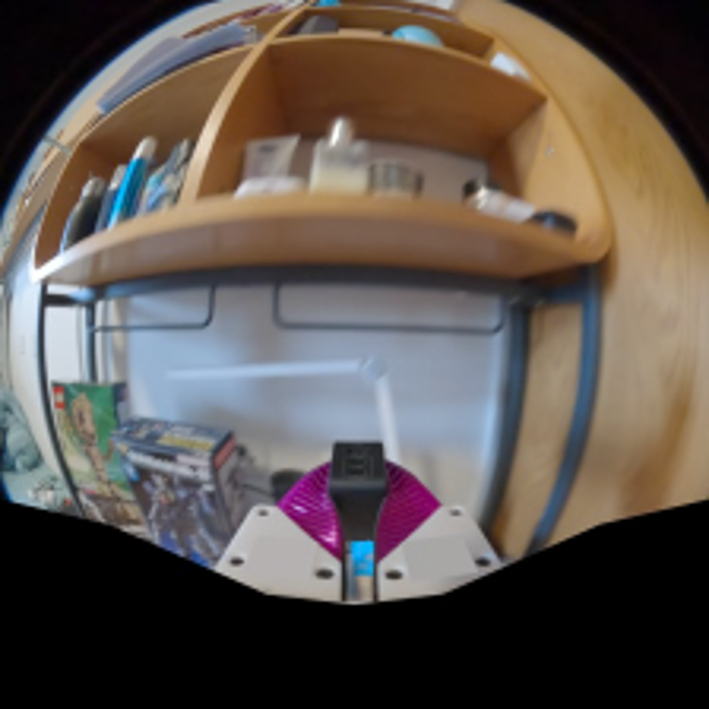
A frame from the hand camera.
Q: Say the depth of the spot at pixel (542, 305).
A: The depth is 15.0 inches.
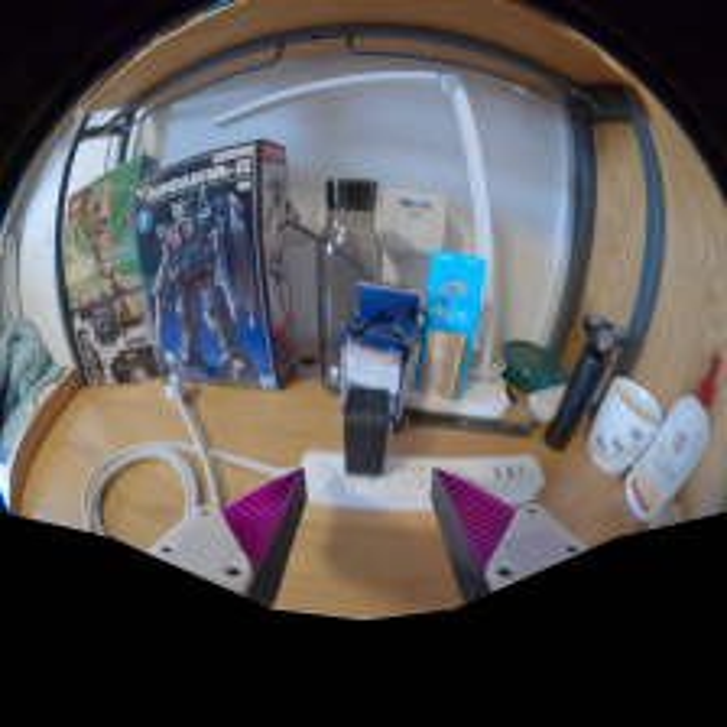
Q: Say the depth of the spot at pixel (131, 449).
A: The depth is 9.1 inches.
